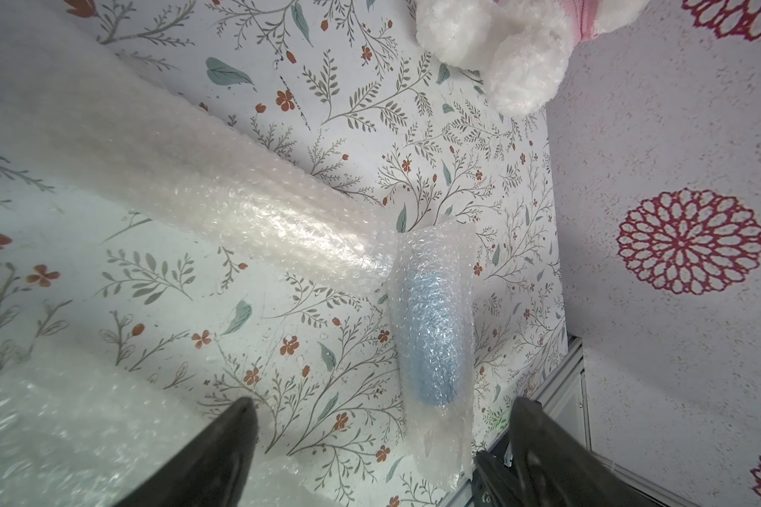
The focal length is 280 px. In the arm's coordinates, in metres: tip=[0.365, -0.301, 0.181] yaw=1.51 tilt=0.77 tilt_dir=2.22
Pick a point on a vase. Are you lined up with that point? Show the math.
Vase: pixel (428, 333)
Where the gripper would land if lowered straight down: (262, 316)
Error right in the image ≈ 0.158 m
Error up in the image ≈ -0.031 m
Image right, in the arm's axes = (cos(yaw), sin(yaw)) = (cos(1.51), sin(1.51)) = (0.061, 0.998)
Image up, in the arm's axes = (-sin(yaw), cos(yaw)) = (-0.998, 0.061)
Move = error right × image right + error up × image up = 0.158 × (0.061, 0.998) + (-0.031) × (-0.998, 0.061) = (0.041, 0.156) m
New position = tip + move = (0.365, -0.301) + (0.041, 0.156) = (0.406, -0.145) m
Distance to move = √(0.041² + 0.156²) = 0.161 m
Lined up (within 0.02 m)? 0.161 ≥ 0.02, so no
